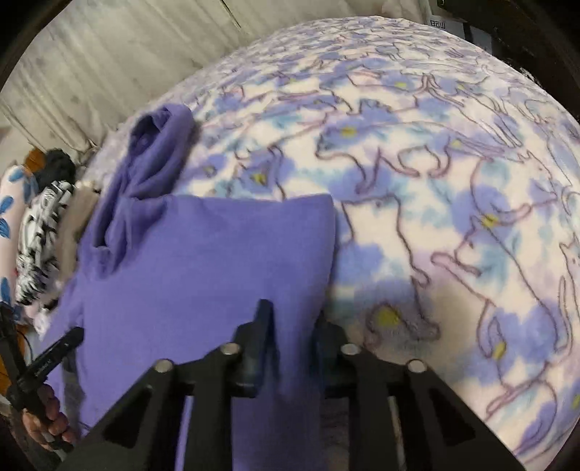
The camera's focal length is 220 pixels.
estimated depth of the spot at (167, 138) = 8.2 in
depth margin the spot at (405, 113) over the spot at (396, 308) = 2.2 in
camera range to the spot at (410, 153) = 5.6 in
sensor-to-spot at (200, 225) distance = 6.4 in
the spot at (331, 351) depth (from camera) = 3.1 in
